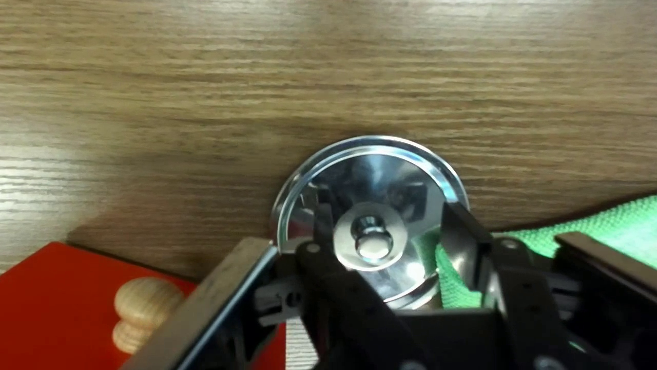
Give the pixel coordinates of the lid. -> (376, 174)
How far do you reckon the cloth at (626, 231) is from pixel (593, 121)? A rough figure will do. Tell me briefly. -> approx 58 mm
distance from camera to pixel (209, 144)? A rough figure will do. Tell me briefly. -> 171 mm, roughly.
